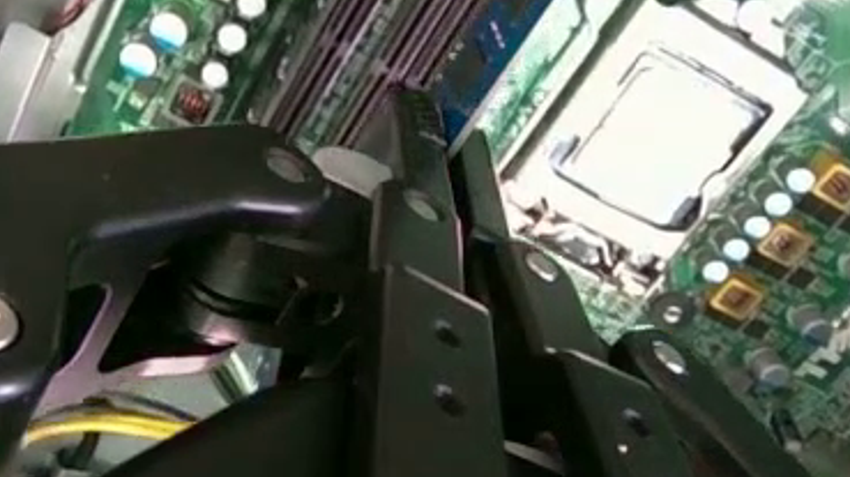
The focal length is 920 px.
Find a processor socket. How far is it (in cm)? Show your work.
Location: (673, 102)
Edge pixels: (579, 227), (729, 31)
Apparent size = √((729 - 579)² + (227 - 31)²) = 247 px
Physical size ≈ 5.4 cm
Distance from the camera = focal length × physical size / apparent size = 920 × 5.4 / 247 = 20.1 cm
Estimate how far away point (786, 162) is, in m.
0.211
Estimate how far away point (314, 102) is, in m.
0.200
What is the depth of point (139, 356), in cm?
10.6
